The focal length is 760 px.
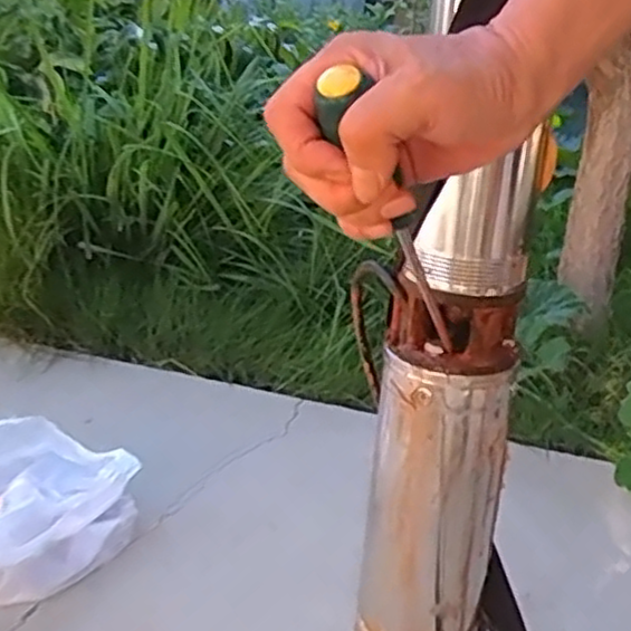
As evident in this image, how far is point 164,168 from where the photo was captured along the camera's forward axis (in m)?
1.25

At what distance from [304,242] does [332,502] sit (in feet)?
1.90

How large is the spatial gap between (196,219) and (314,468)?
0.53 metres

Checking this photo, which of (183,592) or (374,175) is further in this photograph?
(183,592)

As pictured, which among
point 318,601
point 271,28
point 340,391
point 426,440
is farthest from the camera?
point 271,28

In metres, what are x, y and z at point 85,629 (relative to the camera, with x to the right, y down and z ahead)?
(-0.182, 0.255, 0.742)

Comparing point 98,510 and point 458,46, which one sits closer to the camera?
point 458,46

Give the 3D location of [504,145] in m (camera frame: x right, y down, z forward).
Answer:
(0.086, -0.077, 0.331)

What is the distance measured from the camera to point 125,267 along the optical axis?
4.005 feet

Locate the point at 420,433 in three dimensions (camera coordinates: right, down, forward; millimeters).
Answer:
(69, 74, 497)

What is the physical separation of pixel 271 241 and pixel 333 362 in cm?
29.3

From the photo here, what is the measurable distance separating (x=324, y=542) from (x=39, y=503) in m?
0.27

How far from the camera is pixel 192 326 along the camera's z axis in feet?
3.92

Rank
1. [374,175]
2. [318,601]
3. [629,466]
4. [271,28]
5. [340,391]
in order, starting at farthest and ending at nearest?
[271,28], [340,391], [629,466], [318,601], [374,175]

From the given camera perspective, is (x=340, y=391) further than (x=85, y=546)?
Yes

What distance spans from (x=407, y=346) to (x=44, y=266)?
810 mm

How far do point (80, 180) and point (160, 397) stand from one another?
361mm

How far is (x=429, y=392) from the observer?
0.48m

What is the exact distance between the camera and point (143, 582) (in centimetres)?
79.2

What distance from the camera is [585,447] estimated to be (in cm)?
102.3

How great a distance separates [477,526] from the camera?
52.5 centimetres

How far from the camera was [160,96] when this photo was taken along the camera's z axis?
130.5cm

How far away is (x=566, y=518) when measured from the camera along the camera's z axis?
0.87 m
